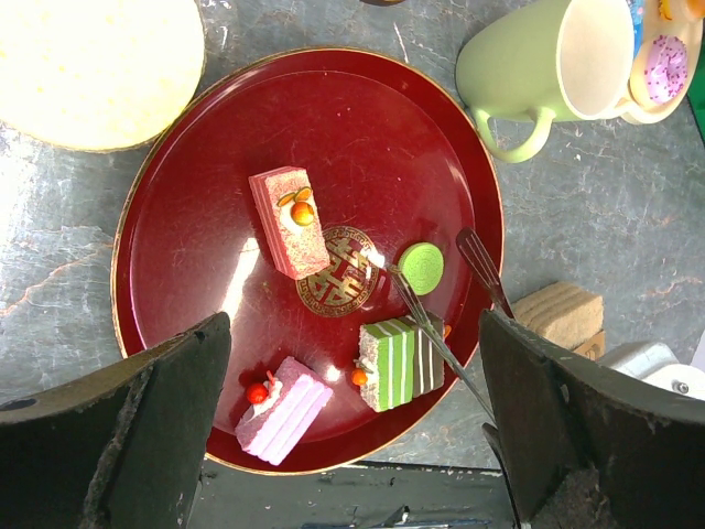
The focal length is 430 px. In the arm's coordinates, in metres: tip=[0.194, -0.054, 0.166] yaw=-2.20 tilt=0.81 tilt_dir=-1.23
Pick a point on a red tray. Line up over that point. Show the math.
Red tray: at (394, 159)
Spot straight below the gripper: (232, 249)
Gap right in the picture ~ 0.127 m
Gap up in the picture ~ 0.058 m
Picture right, in the arm's axes = (cos(yaw), sin(yaw)) = (cos(-2.20), sin(-2.20)) = (-0.589, -0.808)
Picture up, in the arm's axes = (-sin(yaw), cos(yaw)) = (0.808, -0.589)
Move = gap right * picture right + gap up * picture up = 0.127 * (-0.589, -0.808) + 0.058 * (0.808, -0.589) = (-0.028, -0.137) m
Goal = tip + move = (0.194, -0.054) + (-0.028, -0.137) = (0.166, -0.191) m
Length of the move = sqrt((-0.028)**2 + (-0.137)**2) = 0.140 m
Lined up before the move (within 0.02 m)? 0.140 >= 0.02, so no
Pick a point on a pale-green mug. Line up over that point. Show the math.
Pale-green mug: at (552, 61)
Spot straight below the gripper: (232, 249)
Gap right in the picture ~ 0.175 m
Gap up in the picture ~ 0.115 m
Picture right, in the arm's axes = (cos(yaw), sin(yaw)) = (cos(-2.20), sin(-2.20)) = (-0.589, -0.808)
Picture up, in the arm's axes = (-sin(yaw), cos(yaw)) = (0.808, -0.589)
Move = gap right * picture right + gap up * picture up = 0.175 * (-0.589, -0.808) + 0.115 * (0.808, -0.589) = (-0.010, -0.209) m
Goal = tip + move = (0.194, -0.054) + (-0.010, -0.209) = (0.184, -0.263) m
Length of the move = sqrt((-0.010)**2 + (-0.209)**2) = 0.209 m
Lined up before the move (within 0.02 m)? 0.209 >= 0.02, so no
